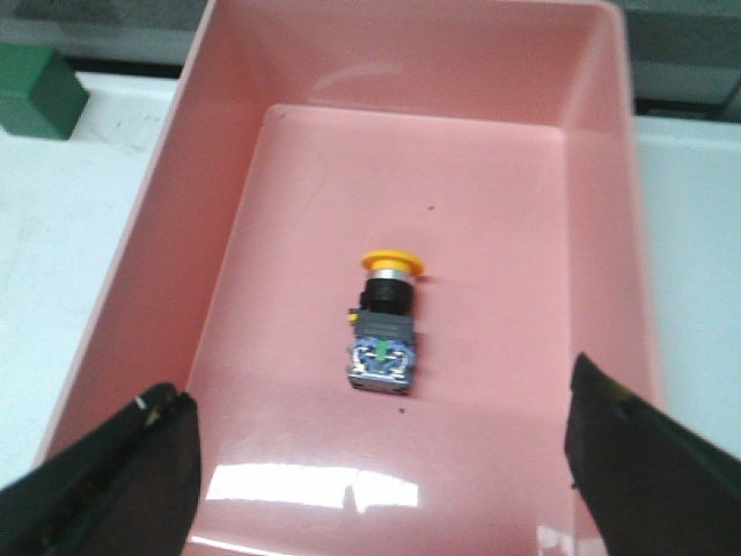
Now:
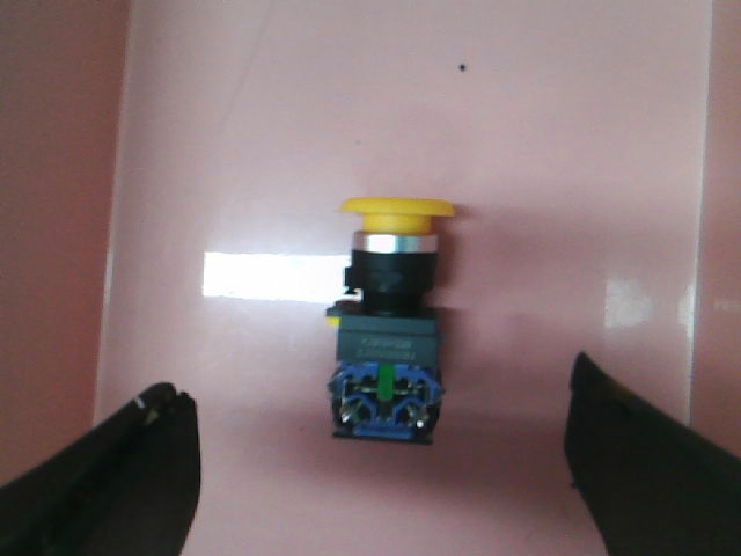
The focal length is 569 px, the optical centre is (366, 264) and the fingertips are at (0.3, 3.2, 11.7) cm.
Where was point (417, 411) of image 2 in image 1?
[399, 368]
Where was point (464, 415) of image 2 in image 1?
[429, 394]
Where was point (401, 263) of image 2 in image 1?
[394, 284]
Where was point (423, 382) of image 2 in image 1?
[403, 351]
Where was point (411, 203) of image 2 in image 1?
[402, 253]
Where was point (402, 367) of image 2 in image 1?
[391, 342]
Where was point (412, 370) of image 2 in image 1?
[397, 344]
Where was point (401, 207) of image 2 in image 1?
[396, 254]
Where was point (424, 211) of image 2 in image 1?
[409, 258]
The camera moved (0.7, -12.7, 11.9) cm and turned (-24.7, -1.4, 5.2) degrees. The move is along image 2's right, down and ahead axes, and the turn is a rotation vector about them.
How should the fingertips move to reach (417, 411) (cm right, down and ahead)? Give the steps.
Match in image 1: (399, 368)
Lens distortion: small
With the camera's turn undone = (399, 368) rotated by (24.7, 1.4, -5.2) degrees = (412, 115)
Disparity in y = 115 - 411 = -296 px
Pixels from centre = 115 - 264 = -149 px
Depth = (focal length * move down - pixels from centre * move ahead) / disparity = (569 * (-12.7) - (-149) * 11.9) / (-296) = (-7226.3 - (-1773.1)) / (-296) = -5453.2 / (-296) = 18.4 cm
Right of the camera = (x - centre x) * depth / focal length = (417 - 366) * 18.4 / 569 = 1.6 cm
Down from the camera = (y - centre y) * depth / focal length = (411 - 264) * 18.4 / 569 = 4.8 cm
Offset = (right, down, depth) - fingertips = (1.6, 4.8, 18.4) - (0.3, 3.2, 11.7) = (1.3, 1.6, 6.7) cm
Would closing now pinch that exact spot? no
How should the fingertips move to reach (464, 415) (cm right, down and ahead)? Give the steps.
Match in image 1: (429, 394)
Lens distortion: small
With the camera's turn undone = (429, 394) rotated by (24.7, 1.4, -5.2) degrees = (443, 138)
Disparity in y = 138 - 415 = -277 px
Pixels from centre = 138 - 264 = -126 px
Depth = (focal length * move down - pixels from centre * move ahead) / disparity = (569 * (-12.7) - (-126) * 11.9) / (-277) = (-7226.3 - (-1499.4)) / (-277) = -5726.9 / (-277) = 20.7 cm
Right of the camera = (x - centre x) * depth / focal length = (464 - 366) * 20.7 / 569 = 3.6 cm
Down from the camera = (y - centre y) * depth / focal length = (415 - 264) * 20.7 / 569 = 5.5 cm
Offset = (right, down, depth) - fingertips = (3.6, 5.5, 20.7) - (0.3, 3.2, 11.7) = (3.3, 2.3, 9.0) cm
Would closing now pinch that exact spot? no
